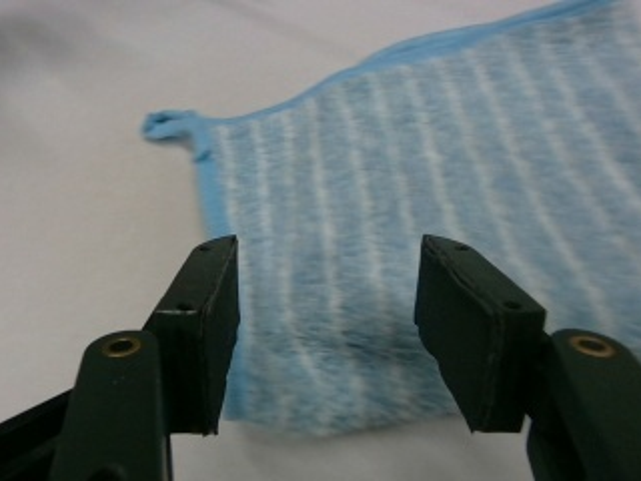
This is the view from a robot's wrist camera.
Prompt: How far are pixel 69,305 and pixel 21,253 from each other (millimeters)? No need to be exact.
Response: 43 mm

Prompt: Say the depth of pixel 69,305. Measure in millimeters. No need to be exact.
Response: 169 mm

Prompt: Tell me which of pixel 489,417 and pixel 129,175 sits nearer to the lens.
Response: pixel 489,417

